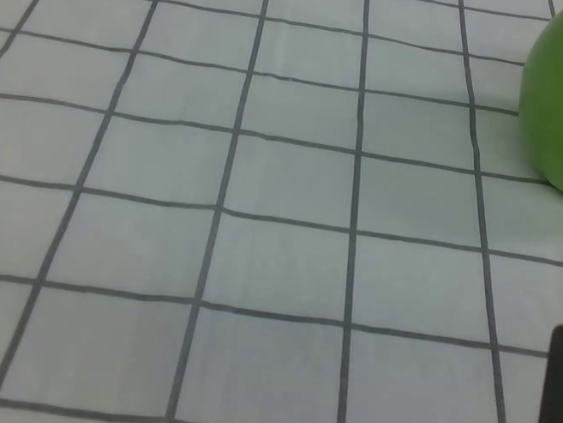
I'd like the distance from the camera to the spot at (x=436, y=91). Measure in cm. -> About 33.4 centimetres.
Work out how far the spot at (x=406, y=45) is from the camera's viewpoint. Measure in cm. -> About 35.5 centimetres.
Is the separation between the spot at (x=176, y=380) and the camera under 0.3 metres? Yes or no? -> Yes.
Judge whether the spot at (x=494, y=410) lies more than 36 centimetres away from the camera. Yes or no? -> No.
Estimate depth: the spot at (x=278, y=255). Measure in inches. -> About 10.3 inches.
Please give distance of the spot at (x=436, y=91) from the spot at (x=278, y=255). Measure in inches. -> About 4.8 inches.
